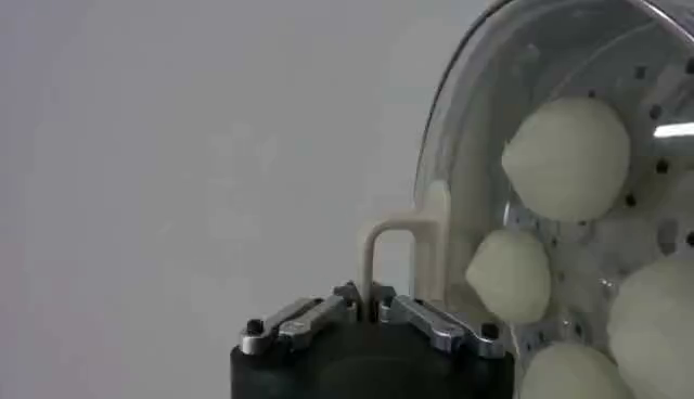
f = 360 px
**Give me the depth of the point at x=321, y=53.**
48.5cm

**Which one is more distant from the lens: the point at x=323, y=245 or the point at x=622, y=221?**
the point at x=323, y=245

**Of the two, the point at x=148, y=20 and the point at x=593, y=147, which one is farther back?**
the point at x=148, y=20

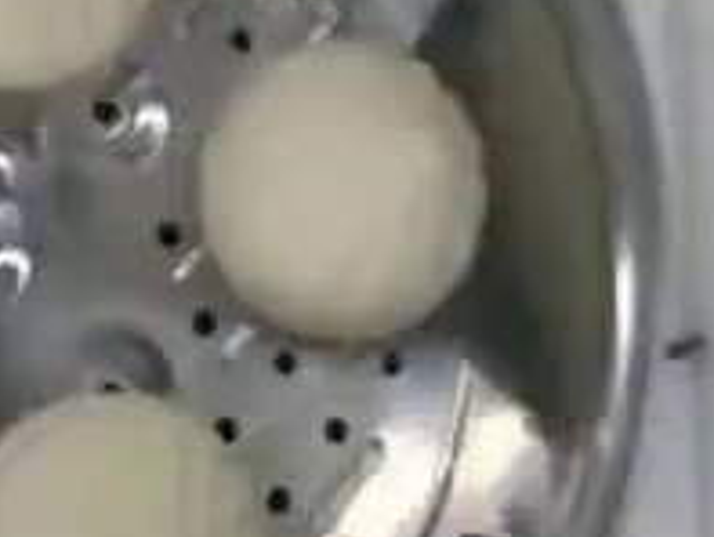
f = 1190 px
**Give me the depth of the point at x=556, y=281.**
29.7cm

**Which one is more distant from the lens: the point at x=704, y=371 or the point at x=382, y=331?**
the point at x=704, y=371

